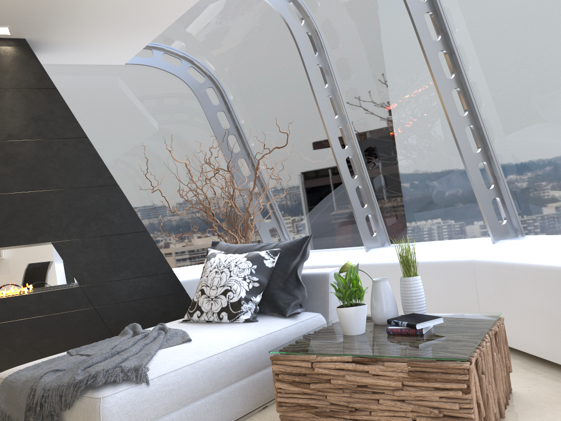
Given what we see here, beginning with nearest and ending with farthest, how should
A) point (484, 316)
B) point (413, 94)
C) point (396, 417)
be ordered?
point (396, 417) < point (484, 316) < point (413, 94)

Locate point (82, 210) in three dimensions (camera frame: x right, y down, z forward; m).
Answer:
(-1.70, 0.00, 4.18)

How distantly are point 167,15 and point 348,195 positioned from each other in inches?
87.2

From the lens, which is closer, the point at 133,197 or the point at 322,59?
the point at 322,59

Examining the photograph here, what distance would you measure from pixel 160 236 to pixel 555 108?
12.8 feet

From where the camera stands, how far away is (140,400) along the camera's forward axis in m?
2.17

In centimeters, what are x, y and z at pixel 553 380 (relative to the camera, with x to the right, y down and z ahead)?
(152, 95, 271)

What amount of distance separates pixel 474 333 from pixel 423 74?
2338 mm

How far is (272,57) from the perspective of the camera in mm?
4938

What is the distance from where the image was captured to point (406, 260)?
271 centimetres

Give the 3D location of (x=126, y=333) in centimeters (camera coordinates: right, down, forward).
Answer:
(-94, 75, 298)

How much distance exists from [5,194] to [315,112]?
9.39 ft

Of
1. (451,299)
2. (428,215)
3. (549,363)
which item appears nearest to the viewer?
(549,363)

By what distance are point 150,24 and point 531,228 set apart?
3.50 meters

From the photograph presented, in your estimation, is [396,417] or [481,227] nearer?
[396,417]

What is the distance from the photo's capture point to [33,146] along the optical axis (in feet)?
13.4

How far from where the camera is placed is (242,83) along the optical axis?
212 inches

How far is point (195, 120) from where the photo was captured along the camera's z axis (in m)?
5.56

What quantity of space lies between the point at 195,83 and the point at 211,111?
0.36 m

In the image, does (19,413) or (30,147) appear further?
(30,147)

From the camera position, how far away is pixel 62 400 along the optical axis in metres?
2.17

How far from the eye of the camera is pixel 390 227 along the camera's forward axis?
4699mm

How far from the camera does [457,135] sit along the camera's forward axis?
142 inches
